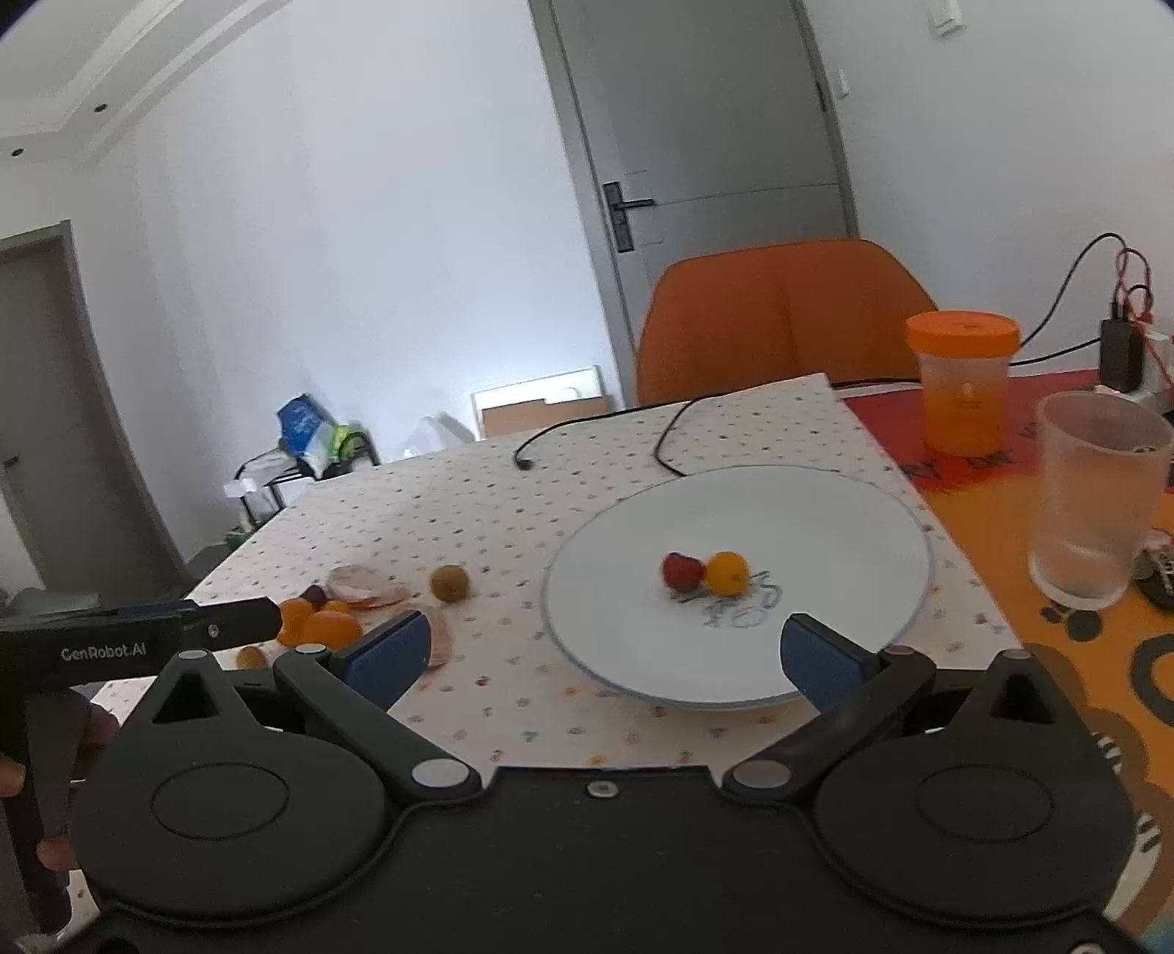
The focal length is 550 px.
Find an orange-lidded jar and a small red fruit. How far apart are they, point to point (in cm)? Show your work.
Orange-lidded jar: at (962, 382), depth ≈ 35.7 cm
Small red fruit: at (681, 571), depth ≈ 30.3 cm
Difference in the image plane ≈ 26.9 cm
Depth difference = 35.7 − 30.3 = 5.4 cm
Total distance = √(difference in the image plane² + depth difference²) = √(26.9² + 5.4²) = 27.4 cm
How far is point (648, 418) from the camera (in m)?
0.608
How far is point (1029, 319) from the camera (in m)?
0.771
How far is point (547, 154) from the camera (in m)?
1.529
